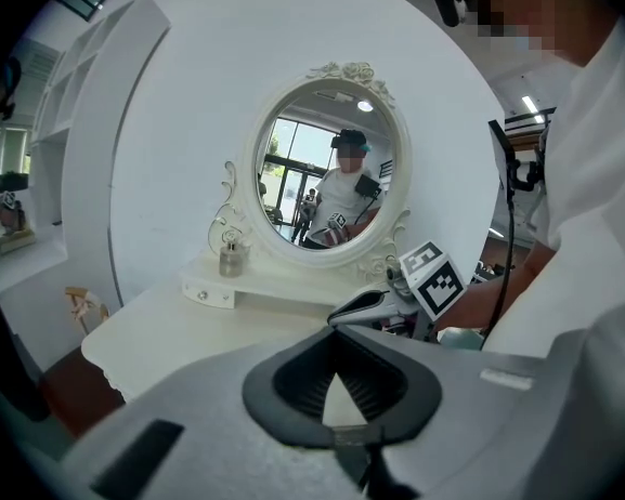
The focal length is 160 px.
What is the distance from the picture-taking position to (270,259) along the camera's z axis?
1.755ft

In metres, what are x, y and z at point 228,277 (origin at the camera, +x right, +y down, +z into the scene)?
(-0.246, 0.080, 0.450)

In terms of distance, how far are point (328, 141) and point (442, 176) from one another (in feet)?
1.450

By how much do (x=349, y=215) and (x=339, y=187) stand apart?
0.099m

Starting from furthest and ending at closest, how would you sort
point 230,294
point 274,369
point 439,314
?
point 230,294 → point 439,314 → point 274,369

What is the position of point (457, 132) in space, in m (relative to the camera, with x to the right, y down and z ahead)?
(0.576, -0.485, 0.428)

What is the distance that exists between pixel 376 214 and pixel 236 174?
46.2cm

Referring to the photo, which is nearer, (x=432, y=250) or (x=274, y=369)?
(x=274, y=369)

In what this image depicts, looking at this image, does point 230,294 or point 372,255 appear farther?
point 372,255

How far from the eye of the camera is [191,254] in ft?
1.708

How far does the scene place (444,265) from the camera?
157mm

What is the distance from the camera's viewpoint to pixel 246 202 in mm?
469

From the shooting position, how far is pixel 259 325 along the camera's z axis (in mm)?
435

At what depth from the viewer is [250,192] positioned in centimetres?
46.2

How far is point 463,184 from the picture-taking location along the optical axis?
0.485m

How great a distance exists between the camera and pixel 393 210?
0.493 meters

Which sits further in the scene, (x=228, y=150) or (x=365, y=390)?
(x=228, y=150)

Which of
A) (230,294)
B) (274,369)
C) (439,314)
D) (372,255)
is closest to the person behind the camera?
(274,369)

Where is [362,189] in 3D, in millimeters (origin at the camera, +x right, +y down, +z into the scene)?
(163, -201, 508)

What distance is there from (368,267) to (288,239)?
294 mm

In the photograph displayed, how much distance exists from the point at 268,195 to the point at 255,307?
356 mm

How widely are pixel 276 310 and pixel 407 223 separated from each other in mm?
536

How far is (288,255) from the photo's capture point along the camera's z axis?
0.527m
